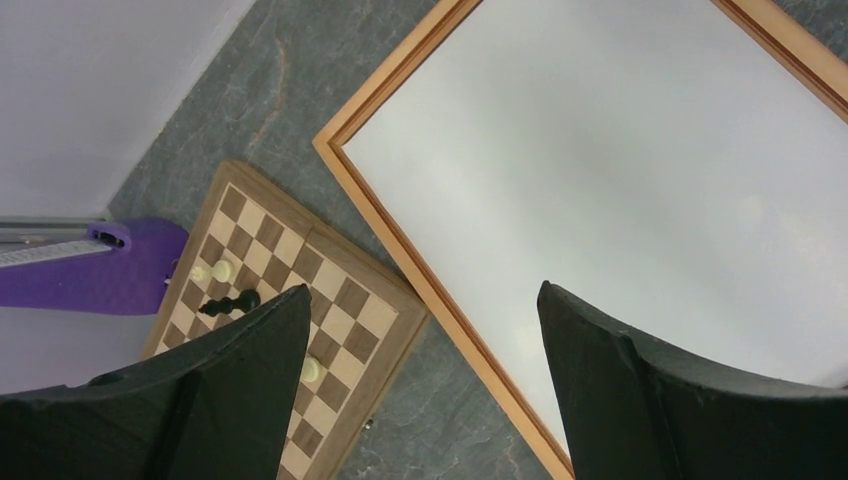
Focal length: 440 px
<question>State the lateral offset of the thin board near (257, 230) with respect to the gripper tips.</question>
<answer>left by 179 mm</answer>
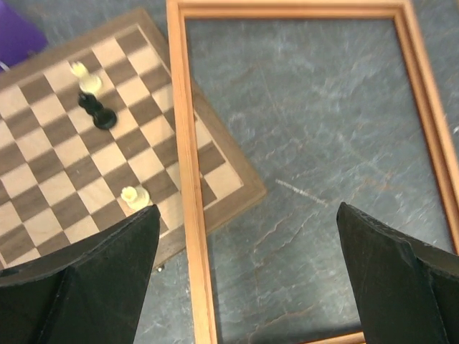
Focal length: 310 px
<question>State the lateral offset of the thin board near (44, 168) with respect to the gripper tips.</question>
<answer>left by 225 mm</answer>
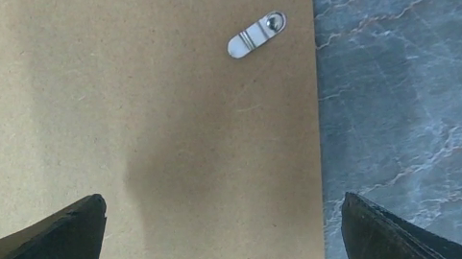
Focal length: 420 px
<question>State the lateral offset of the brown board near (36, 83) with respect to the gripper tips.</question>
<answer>left by 72 mm</answer>
